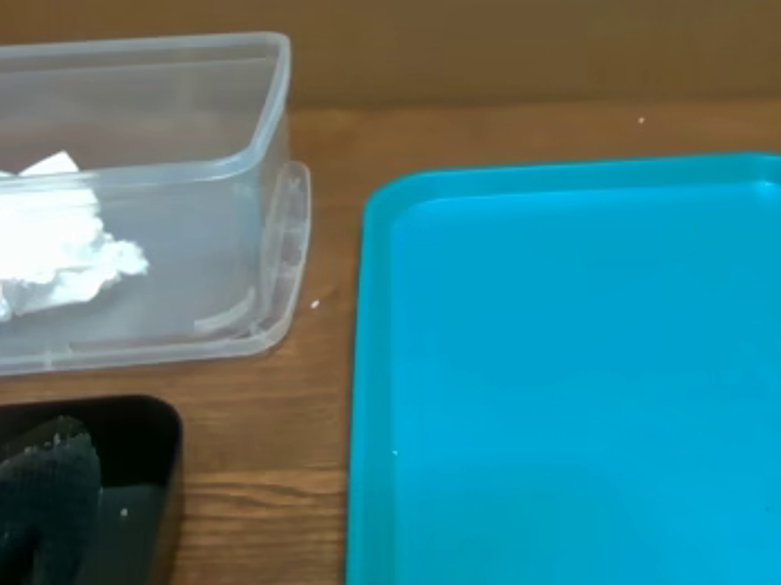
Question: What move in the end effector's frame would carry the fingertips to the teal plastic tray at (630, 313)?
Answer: Right by 9.4 cm, then down by 14.2 cm, then forward by 23.8 cm.

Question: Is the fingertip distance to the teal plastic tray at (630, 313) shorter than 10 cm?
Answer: Nope.

